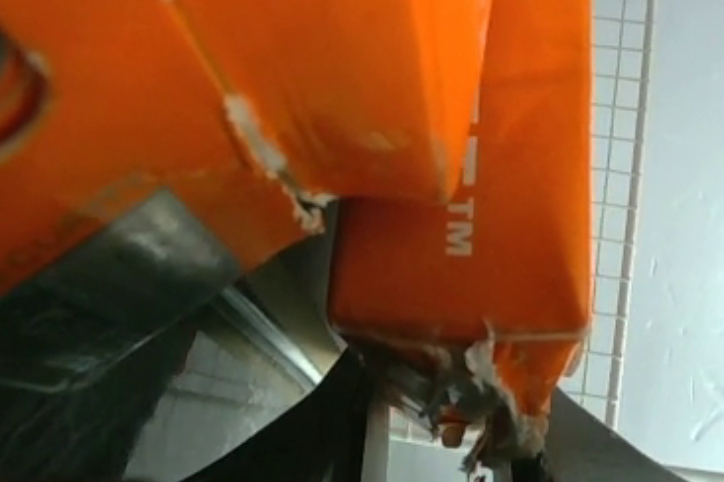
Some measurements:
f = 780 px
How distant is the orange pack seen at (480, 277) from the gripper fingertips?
The orange pack seen at (480, 277) lies roughly 2.7 inches from the fingertips.
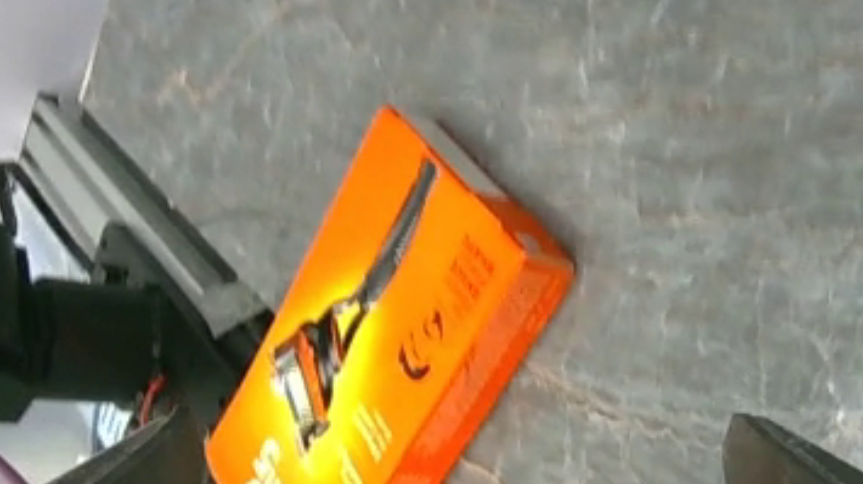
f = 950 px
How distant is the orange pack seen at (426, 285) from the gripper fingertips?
The orange pack lies roughly 6.9 inches from the fingertips.
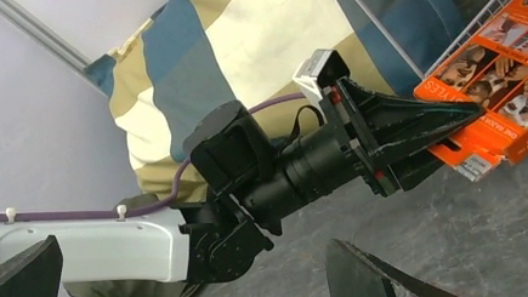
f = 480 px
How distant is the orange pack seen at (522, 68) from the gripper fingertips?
The orange pack seen at (522, 68) lies roughly 12.9 inches from the fingertips.
